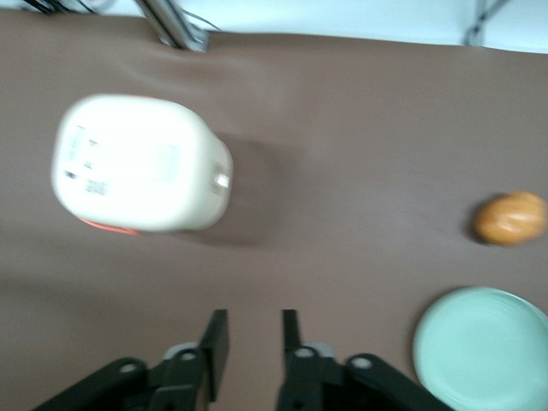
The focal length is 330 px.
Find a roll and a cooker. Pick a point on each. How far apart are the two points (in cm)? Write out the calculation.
Roll: pixel (511, 218), depth ≈ 46.1 cm
Cooker: pixel (138, 165), depth ≈ 38.6 cm
Gap in the image plane ≈ 49.8 cm
Depth gap = 46.1 - 38.6 = 7.5 cm
Total distance = √(gap in the image plane² + depth gap²) = √(49.8² + 7.5²) = 50.4 cm
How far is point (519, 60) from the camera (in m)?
0.523
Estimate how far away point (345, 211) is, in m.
0.538
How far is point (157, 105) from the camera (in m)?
0.396
